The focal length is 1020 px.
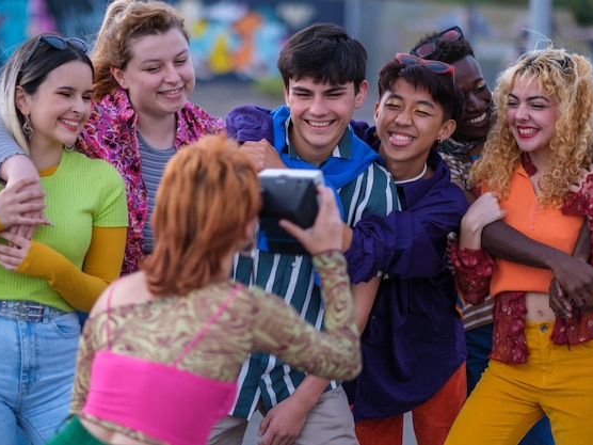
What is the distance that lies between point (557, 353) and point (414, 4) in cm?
2692

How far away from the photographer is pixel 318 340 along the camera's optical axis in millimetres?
2760

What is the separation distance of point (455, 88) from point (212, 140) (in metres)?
1.63

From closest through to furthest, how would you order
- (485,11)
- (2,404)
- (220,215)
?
(220,215), (2,404), (485,11)

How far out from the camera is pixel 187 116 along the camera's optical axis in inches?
168

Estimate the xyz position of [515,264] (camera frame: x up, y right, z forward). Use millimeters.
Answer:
(-165, 868, 4035)

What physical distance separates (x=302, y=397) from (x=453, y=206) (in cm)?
95

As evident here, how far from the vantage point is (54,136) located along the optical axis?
12.0ft

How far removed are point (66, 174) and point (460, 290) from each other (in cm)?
165

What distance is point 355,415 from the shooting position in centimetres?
419

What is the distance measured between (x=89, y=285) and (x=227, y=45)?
2548 cm

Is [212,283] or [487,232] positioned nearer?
[212,283]

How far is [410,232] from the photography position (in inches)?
149

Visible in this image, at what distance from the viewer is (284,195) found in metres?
2.81

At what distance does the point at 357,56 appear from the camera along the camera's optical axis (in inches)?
153

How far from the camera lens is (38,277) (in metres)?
3.57

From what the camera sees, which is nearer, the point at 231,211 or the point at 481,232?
the point at 231,211

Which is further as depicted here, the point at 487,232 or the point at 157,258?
the point at 487,232

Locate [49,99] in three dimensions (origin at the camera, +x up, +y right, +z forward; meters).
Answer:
(0.44, -0.89, 3.64)

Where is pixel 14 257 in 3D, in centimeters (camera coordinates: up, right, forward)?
(-12, -97, 347)

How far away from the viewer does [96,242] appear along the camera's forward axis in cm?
371

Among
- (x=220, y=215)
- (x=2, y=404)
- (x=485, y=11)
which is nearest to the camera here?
(x=220, y=215)

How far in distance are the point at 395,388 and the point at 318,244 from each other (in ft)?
4.73
